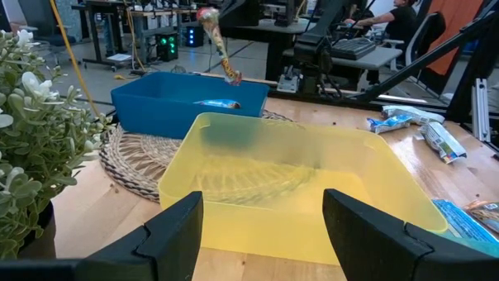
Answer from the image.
Say whether the arm needs to shift left or right to align with the yellow tray @ (263, 164).
A: left
B: right
B
How far must the end effector move forward until its tips are level with the blue plastic tray @ (158, 110)?
A: 50.9 cm
B: 33.8 cm
C: 22.5 cm
B
How far is the blue plastic tray @ (158, 110) laterally from where the fingertips are?
A: right: 14.1 cm
B: left: 14.1 cm
B
What depth would a depth sensor at the camera report for the yellow tray @ (263, 164)?
A: 71.1 cm
B: 41.1 cm
B
